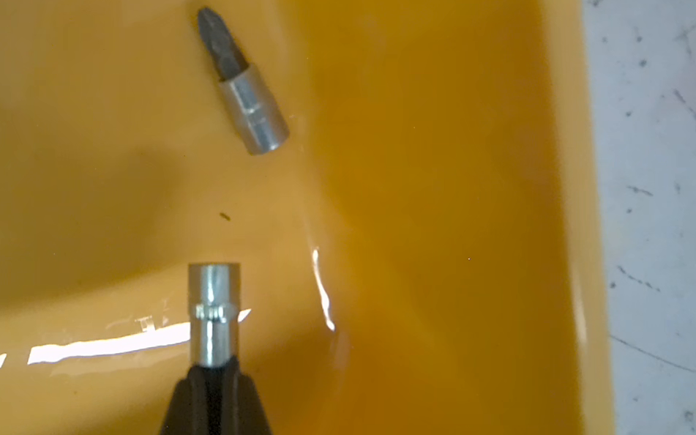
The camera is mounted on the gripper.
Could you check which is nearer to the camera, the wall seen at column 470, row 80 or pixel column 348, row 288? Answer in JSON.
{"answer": "wall seen at column 470, row 80"}
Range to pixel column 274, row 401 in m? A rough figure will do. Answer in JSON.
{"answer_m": 0.14}
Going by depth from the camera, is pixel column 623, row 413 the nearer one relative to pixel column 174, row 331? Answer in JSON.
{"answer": false}
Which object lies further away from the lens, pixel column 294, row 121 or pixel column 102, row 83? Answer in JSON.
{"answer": "pixel column 294, row 121"}
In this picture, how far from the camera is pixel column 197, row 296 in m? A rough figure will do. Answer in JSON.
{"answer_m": 0.10}
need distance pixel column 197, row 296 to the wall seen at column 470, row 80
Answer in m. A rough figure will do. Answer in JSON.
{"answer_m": 0.06}
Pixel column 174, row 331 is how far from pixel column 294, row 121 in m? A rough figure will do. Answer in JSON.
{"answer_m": 0.06}
